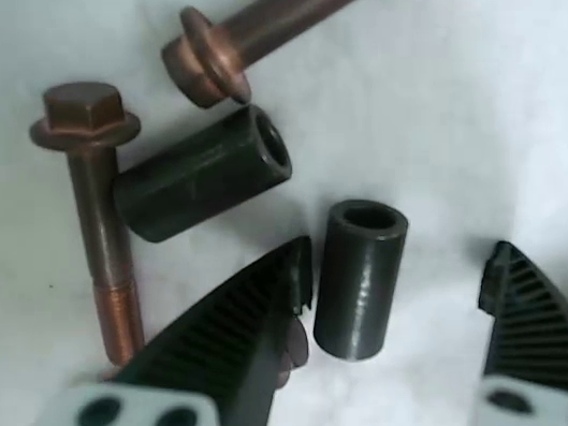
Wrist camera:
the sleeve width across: 17 millimeters
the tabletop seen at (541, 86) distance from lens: 101 millimeters
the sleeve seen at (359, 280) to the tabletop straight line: 56 millimeters
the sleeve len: 36 millimeters
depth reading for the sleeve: 104 millimeters
